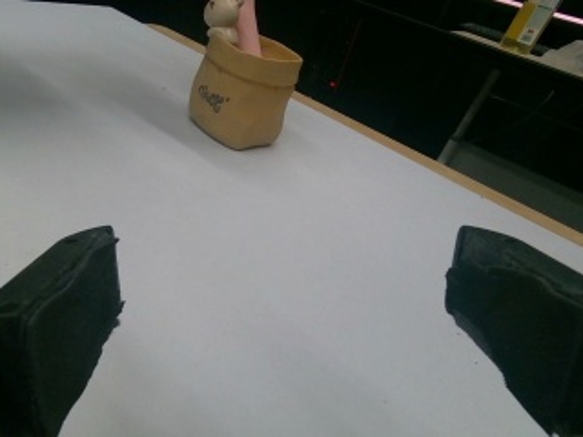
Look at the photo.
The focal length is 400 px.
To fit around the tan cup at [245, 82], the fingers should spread 76 mm.
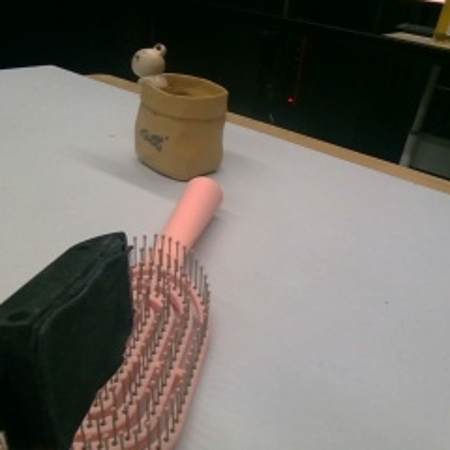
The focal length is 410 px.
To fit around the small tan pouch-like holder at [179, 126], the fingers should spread 78 mm.
